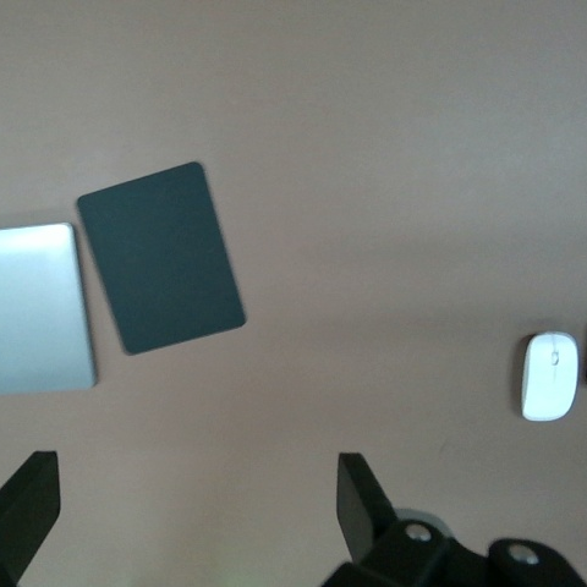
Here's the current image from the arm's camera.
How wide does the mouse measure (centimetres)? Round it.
6 centimeters
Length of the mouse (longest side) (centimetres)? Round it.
11 centimeters
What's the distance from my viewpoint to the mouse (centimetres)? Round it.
56 centimeters
